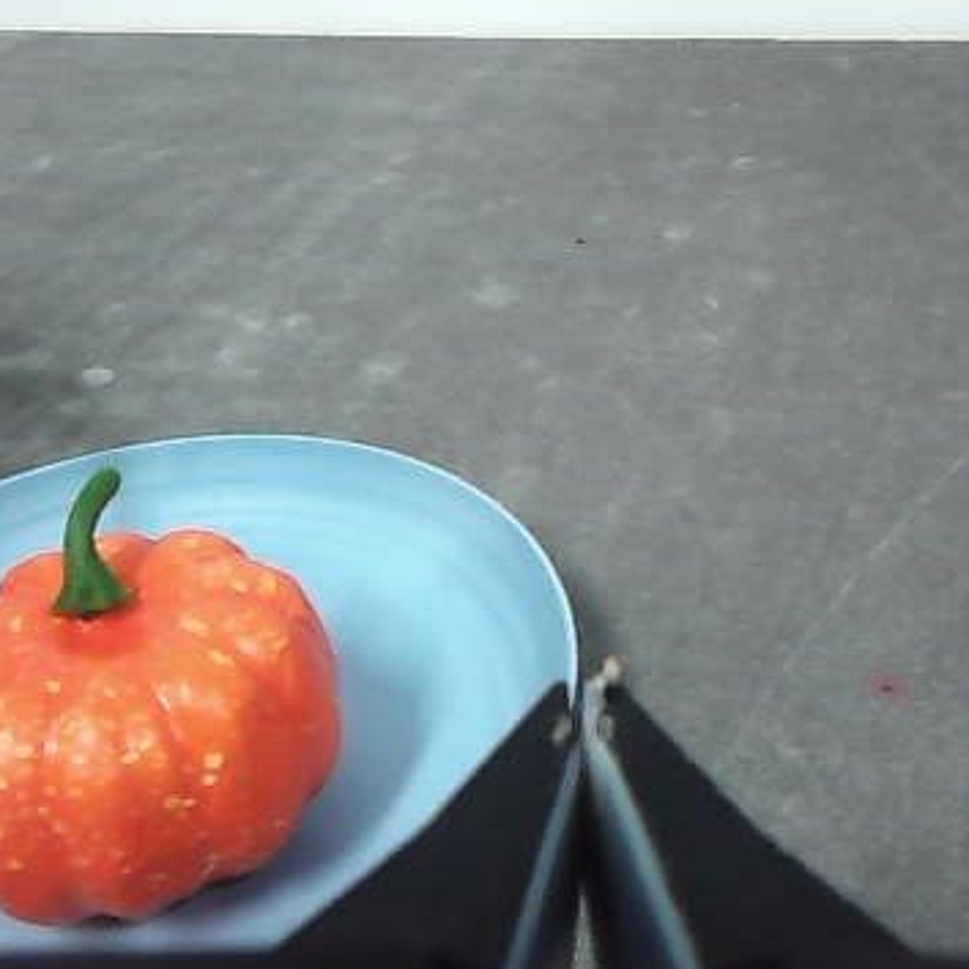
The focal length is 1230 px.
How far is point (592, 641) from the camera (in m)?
0.31
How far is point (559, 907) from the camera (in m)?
0.10
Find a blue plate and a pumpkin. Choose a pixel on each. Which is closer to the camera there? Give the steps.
Blue plate: at (431, 576), depth ≈ 32.6 cm
Pumpkin: at (121, 721), depth ≈ 22.3 cm
Depths: 22.3 < 32.6
Closer to the camera: pumpkin
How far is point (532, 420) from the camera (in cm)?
39.9
